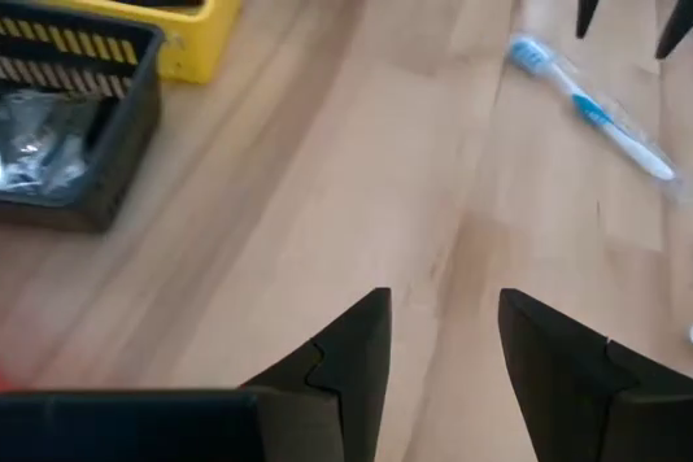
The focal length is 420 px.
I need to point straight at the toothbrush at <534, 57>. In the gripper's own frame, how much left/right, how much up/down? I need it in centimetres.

8.7cm right, 7.6cm up

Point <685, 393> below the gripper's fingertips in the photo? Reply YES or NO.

YES

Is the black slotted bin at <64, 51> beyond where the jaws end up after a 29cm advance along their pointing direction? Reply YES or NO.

NO

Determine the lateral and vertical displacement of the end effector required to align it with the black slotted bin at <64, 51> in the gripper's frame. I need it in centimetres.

19.6cm left, 7.3cm up

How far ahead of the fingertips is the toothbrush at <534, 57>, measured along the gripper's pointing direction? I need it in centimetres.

around 26.2cm

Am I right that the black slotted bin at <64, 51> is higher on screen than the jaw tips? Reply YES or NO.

YES

